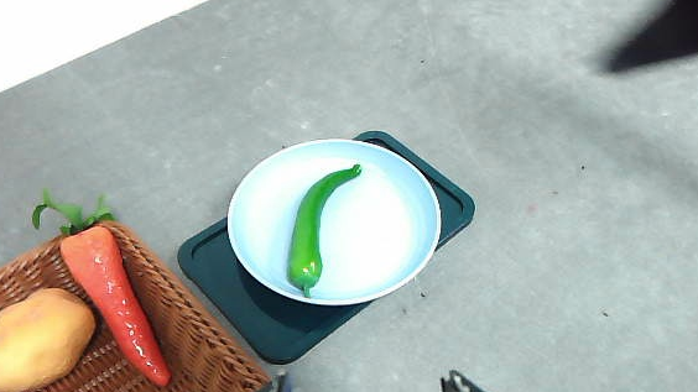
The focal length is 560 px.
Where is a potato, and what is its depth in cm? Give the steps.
Position in the image: (34, 341)
Endpoints: (12, 305), (51, 381)
Apparent size = √((51 − 12)² + (381 − 305)²) = 85 px
Actual size ≈ 6.3 cm
Depth = focal length × actual size ÷ apparent size = 560 × 6.3 ÷ 85 = 41.5 cm
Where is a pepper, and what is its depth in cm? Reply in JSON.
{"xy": [303, 252], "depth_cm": 50.6}
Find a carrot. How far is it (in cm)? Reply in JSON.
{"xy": [92, 252], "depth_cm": 44.4}
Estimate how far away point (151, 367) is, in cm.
44.1
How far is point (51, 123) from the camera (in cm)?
63.2
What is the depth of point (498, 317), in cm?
50.9
